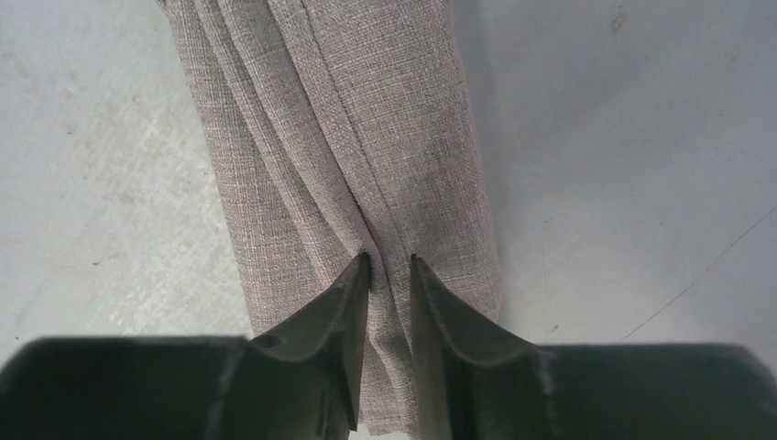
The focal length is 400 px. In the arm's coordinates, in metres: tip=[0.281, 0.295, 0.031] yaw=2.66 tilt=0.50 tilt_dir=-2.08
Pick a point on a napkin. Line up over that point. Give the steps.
Napkin: at (348, 137)
Where the gripper would land: (387, 264)
Error right in the picture ~ -0.013 m
Error up in the picture ~ 0.047 m
Picture right, in the arm's axes = (cos(yaw), sin(yaw)) = (cos(2.66), sin(2.66)) = (-0.886, 0.463)
Picture up, in the arm's axes = (-sin(yaw), cos(yaw)) = (-0.463, -0.886)
Move = error right * picture right + error up * picture up = -0.013 * (-0.886, 0.463) + 0.047 * (-0.463, -0.886) = (-0.010, -0.048) m
Goal = tip + move = (0.281, 0.295) + (-0.010, -0.048) = (0.271, 0.247) m
Distance to move = sqrt((-0.010)**2 + (-0.048)**2) = 0.049 m
Lined up to begin with (within 0.02 m)? 0.049 >= 0.02, so no
